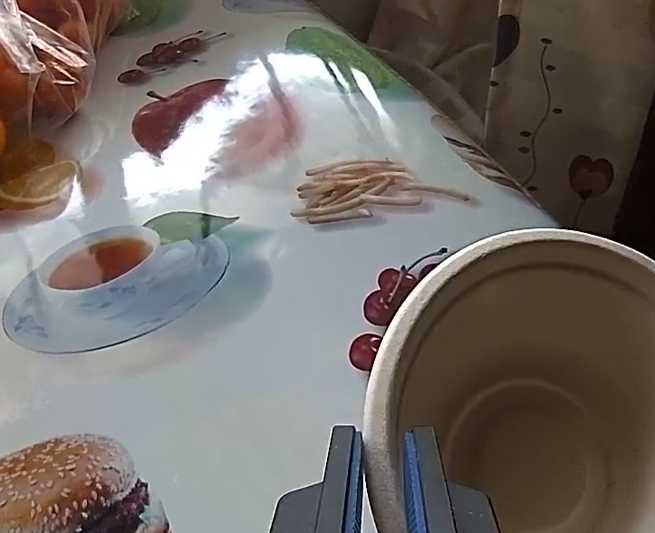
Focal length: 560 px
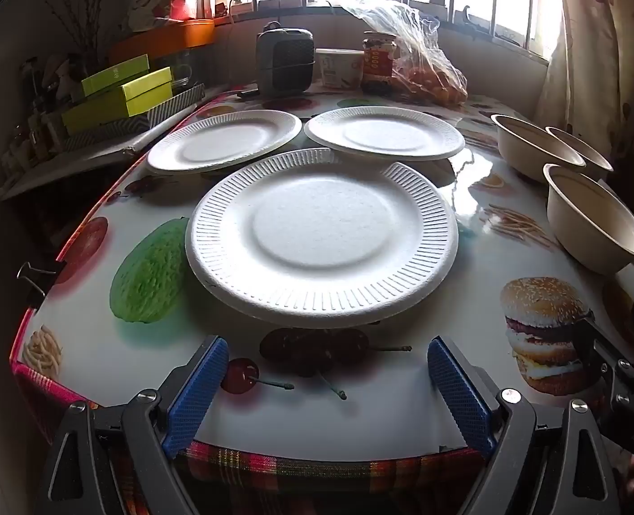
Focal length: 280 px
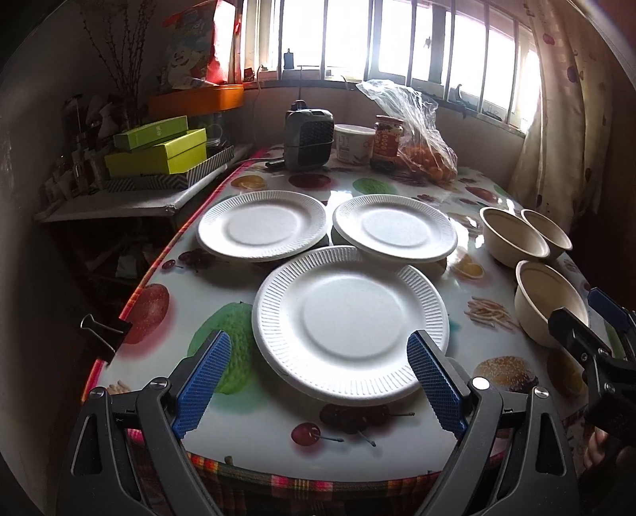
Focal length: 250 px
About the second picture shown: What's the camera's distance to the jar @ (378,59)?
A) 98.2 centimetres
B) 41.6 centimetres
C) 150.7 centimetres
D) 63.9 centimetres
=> B
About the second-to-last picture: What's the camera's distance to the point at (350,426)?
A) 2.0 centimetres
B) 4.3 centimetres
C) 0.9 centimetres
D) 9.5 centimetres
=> D
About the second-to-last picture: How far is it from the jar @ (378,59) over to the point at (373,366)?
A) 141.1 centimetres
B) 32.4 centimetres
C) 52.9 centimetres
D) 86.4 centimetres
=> C
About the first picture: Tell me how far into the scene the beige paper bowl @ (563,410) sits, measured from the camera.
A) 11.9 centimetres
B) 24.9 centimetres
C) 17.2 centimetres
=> C
